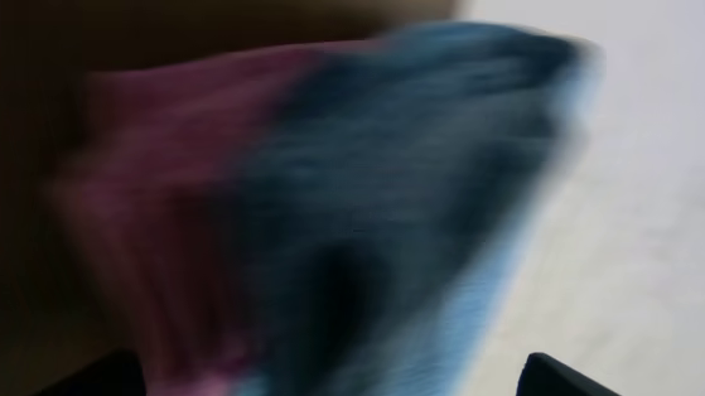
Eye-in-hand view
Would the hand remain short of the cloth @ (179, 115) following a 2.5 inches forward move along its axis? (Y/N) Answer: N
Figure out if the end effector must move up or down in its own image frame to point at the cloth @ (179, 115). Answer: up
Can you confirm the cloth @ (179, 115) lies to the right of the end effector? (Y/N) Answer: N
